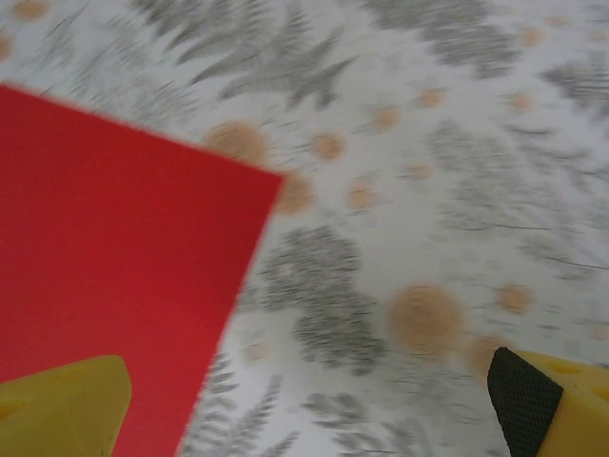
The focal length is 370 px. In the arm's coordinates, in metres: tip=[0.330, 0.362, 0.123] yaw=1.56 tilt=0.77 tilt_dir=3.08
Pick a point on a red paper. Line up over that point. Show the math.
Red paper: at (129, 228)
Going straight down, the gripper lands at: (299, 364)
Gap right in the image ~ -0.095 m
Gap up in the image ~ 0.072 m
Image right, in the arm's axes = (cos(yaw), sin(yaw)) = (cos(1.56), sin(1.56)) = (0.011, 1.000)
Image up, in the arm's axes = (-sin(yaw), cos(yaw)) = (-1.000, 0.011)
Move = gap right * image right + gap up * image up = -0.095 * (0.011, 1.000) + 0.072 * (-1.000, 0.011) = (-0.073, -0.094) m
New position = tip + move = (0.330, 0.362) + (-0.073, -0.094) = (0.257, 0.268) m
Length of the move = sqrt((-0.073)**2 + (-0.094)**2) = 0.119 m
Already lined up (within 0.02 m)? 0.119 >= 0.02, so no
